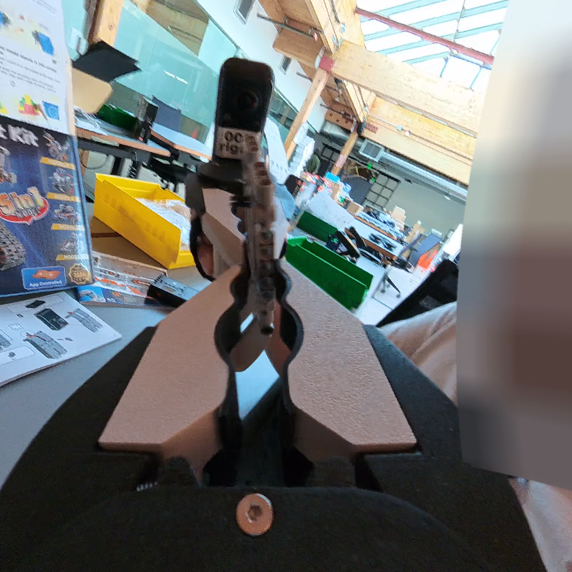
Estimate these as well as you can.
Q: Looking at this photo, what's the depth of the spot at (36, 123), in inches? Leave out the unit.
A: 19.7
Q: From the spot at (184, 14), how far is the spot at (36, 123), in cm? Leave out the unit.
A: 570.9
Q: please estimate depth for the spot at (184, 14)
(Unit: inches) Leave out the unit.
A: 184.2
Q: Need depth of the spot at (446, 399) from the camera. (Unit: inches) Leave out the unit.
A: 3.0
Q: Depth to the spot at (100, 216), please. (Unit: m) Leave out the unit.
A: 0.746
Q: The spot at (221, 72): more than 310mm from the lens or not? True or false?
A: False.
